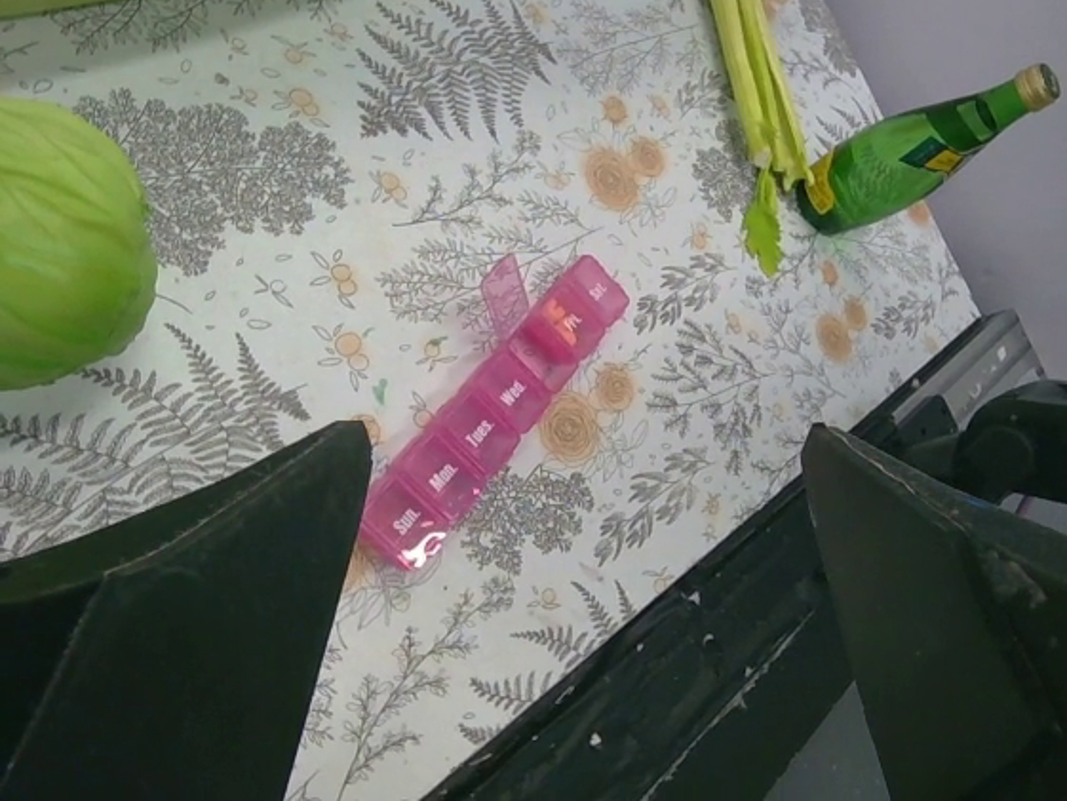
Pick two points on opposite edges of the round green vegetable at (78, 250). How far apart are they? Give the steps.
True span ≈ 8.6 cm
Endpoints: (78, 115), (78, 368)
Span in pixels = 368 − 115 = 253 px
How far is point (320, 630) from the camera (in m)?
0.124
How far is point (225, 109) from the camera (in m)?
0.356
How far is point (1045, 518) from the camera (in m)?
0.684
